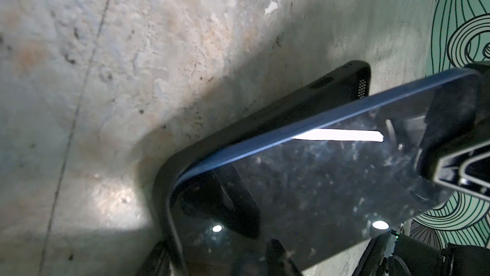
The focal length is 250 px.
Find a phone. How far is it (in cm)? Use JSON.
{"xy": [307, 177], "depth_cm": 10.0}
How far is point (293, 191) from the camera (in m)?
0.100
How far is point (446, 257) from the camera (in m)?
0.336
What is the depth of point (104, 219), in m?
0.079
